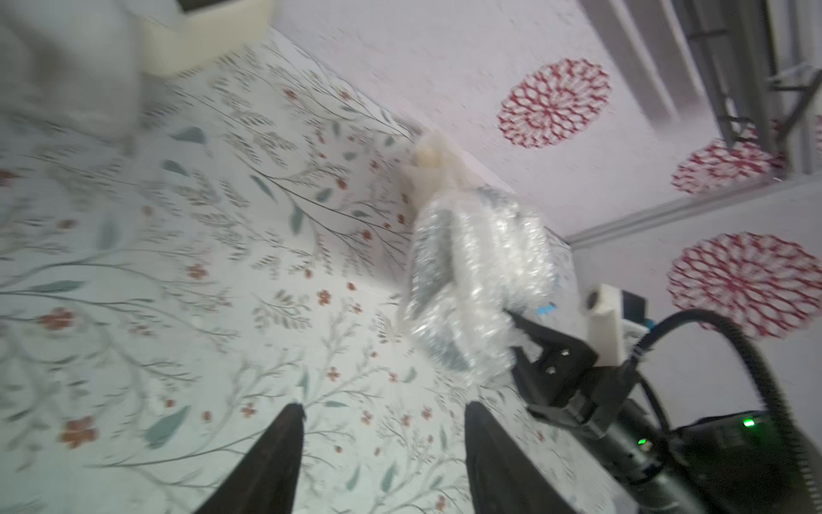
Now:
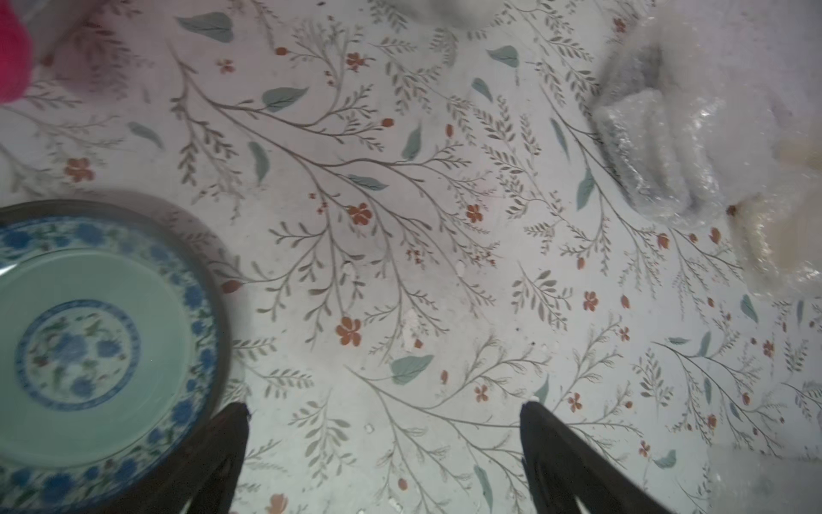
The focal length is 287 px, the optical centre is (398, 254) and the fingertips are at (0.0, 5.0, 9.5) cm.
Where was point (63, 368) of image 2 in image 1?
out of view
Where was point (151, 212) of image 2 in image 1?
out of view
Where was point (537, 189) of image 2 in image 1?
[254, 232]
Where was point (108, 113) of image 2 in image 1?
out of view
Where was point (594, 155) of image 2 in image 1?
[298, 193]
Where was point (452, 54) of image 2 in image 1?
[130, 145]
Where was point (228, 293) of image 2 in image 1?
out of view
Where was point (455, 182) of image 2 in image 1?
[167, 253]
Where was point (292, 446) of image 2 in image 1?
out of view
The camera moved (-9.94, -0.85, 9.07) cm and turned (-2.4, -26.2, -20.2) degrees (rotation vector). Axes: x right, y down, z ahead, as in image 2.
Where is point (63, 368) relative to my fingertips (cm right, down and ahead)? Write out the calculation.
Same point in image 1: out of view, so can't triangulate
Estimated depth: about 15.3 cm
Right of the camera: about -17.9 cm
Down from the camera: about 5.7 cm
From the fingertips = (right, down, depth) - fingertips = (-17.9, 5.7, 15.3) - (0.0, 5.0, 9.5) = (-17.9, 0.7, 5.8) cm
Between the fingers? no
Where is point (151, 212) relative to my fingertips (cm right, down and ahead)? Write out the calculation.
Same point in image 1: out of view, so can't triangulate
Estimated depth: about 16.9 cm
Right of the camera: about -14.5 cm
Down from the camera: about -2.3 cm
From the fingertips = (right, down, depth) - fingertips = (-14.5, -2.3, 16.9) - (0.0, 5.0, 9.5) = (-14.5, -7.3, 7.4) cm
Between the fingers? no
